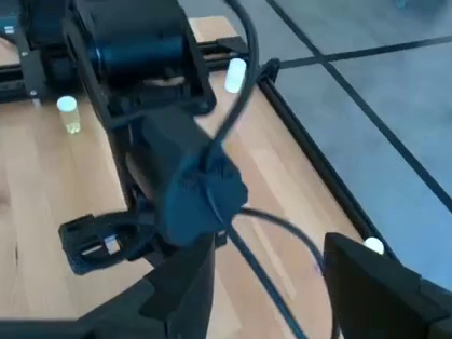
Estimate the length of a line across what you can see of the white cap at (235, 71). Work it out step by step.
Physical size: about 6.5 cm
Edges: (232, 91), (238, 59)
Apparent size = sqrt((238 - 232)^2 + (91 - 59)^2) = 33 px
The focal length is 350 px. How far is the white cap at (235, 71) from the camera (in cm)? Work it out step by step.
Distance from the camera = focal length * physical size / apparent size = 350 * 6.5 / 33 = 68.9 cm
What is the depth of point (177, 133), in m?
0.207
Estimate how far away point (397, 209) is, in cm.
173.7
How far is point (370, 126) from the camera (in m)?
2.062
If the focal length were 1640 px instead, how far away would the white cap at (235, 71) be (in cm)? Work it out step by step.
Distance from the camera = focal length * physical size / apparent size = 1640 * 6.5 / 33 = 323.0 cm
